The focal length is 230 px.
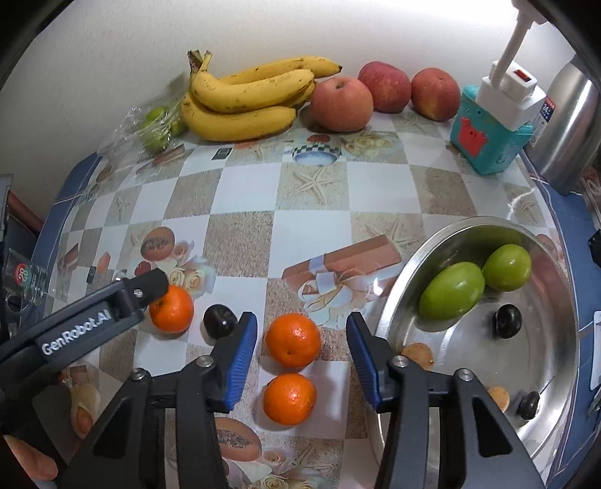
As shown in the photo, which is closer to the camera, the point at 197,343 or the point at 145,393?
the point at 145,393

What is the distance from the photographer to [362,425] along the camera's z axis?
0.420 ft

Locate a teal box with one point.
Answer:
(485,139)

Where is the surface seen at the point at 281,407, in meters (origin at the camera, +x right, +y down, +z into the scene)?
(-0.010, 0.087, 0.114)

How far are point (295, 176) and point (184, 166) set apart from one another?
0.502 feet

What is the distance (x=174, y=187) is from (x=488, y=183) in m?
0.368

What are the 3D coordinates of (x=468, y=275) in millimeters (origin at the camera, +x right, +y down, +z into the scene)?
(116, 11, 127)

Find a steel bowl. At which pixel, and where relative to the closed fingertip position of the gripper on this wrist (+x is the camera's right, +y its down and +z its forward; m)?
(413,260), offset (0.073, -0.036, 0.008)

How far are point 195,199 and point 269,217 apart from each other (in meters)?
0.093

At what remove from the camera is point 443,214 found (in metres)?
0.179

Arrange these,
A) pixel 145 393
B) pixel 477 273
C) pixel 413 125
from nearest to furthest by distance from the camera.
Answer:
1. pixel 145 393
2. pixel 477 273
3. pixel 413 125

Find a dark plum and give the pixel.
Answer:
(507,320)

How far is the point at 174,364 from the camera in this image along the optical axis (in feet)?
0.532

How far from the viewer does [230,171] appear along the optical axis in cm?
22.9

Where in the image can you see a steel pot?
(571, 124)

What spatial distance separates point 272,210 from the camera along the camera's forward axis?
0.202m

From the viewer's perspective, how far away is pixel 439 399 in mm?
63

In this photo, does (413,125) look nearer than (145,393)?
No

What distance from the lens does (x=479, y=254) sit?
0.151 m

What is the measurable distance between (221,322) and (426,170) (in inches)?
9.31

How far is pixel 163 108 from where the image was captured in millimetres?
293
